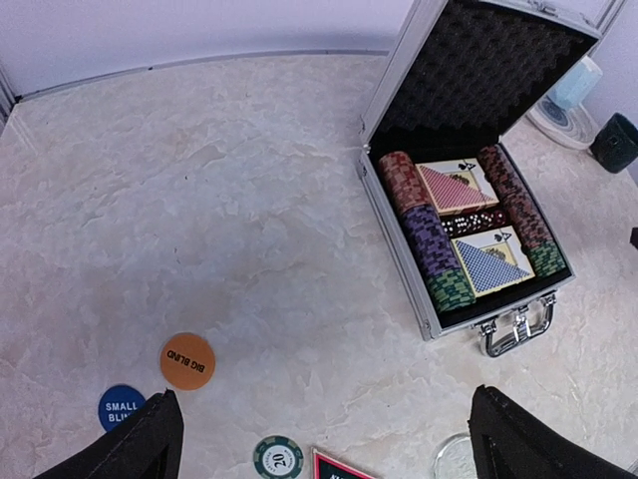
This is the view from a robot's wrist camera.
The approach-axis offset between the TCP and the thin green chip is eight centimetres.
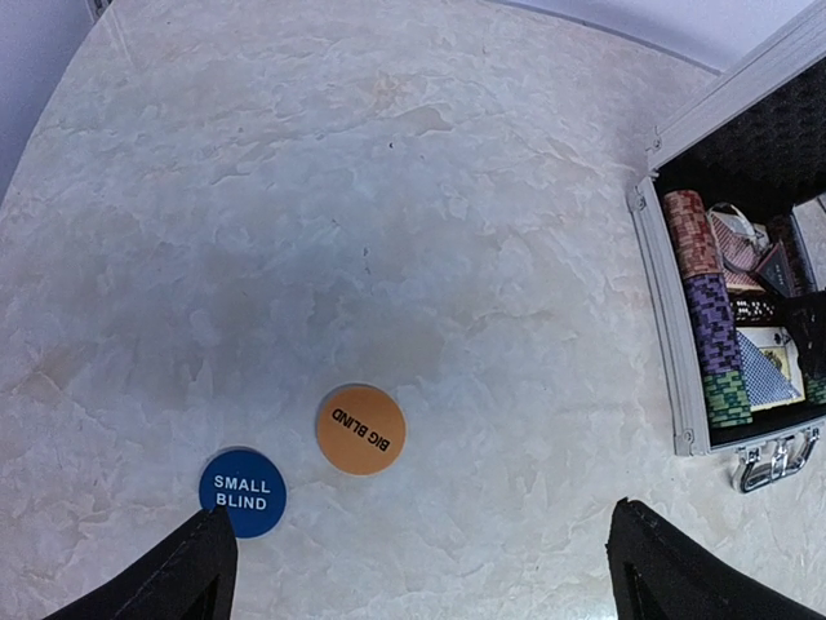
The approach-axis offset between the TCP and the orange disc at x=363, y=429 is thirteen centimetres.
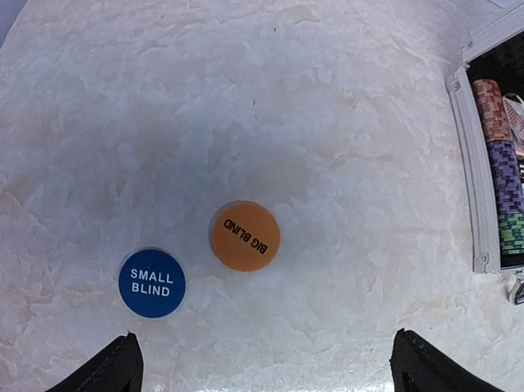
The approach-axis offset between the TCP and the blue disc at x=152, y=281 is nine centimetres.
